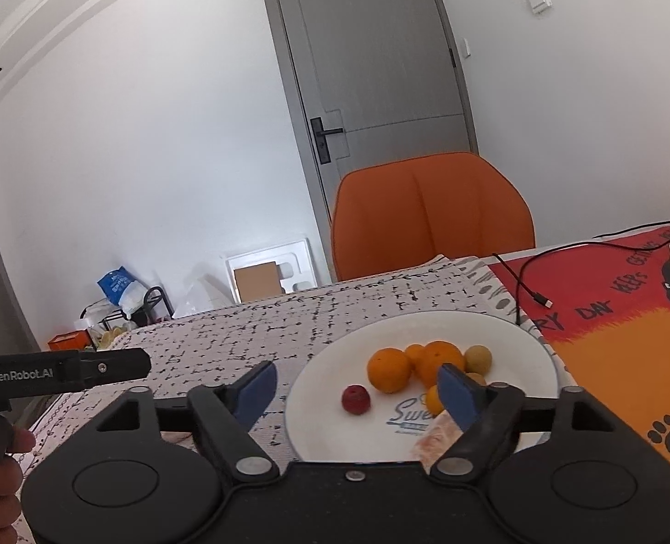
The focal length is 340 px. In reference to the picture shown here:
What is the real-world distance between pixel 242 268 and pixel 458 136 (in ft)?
4.321

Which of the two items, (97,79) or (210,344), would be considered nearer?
(210,344)

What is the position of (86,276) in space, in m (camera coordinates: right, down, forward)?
(-1.692, 0.013, 1.871)

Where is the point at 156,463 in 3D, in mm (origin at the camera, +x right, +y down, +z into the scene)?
(-35, 36, 51)

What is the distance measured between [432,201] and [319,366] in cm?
60.2

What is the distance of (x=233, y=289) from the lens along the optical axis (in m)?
1.825

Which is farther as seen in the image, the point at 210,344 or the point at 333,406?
the point at 210,344

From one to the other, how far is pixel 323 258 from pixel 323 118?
0.724m

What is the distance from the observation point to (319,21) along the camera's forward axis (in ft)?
4.534

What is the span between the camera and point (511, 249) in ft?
2.305

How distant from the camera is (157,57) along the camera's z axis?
1431mm

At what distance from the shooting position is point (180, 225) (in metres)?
1.771

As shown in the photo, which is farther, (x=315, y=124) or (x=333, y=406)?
(x=315, y=124)

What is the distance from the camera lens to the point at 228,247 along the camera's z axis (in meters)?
1.805

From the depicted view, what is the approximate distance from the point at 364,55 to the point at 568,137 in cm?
108.0

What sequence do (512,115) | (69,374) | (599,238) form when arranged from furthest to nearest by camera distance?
1. (512,115)
2. (599,238)
3. (69,374)

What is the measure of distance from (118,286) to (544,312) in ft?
6.679

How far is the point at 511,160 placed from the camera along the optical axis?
48.80 inches

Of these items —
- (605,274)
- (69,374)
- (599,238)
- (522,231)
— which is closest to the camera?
(69,374)

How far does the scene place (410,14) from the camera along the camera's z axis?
135.3cm

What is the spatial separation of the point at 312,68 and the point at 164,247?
1.263m

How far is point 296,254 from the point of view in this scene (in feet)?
5.852

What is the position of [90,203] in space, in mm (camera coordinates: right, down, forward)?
(-1534, -438, 1712)
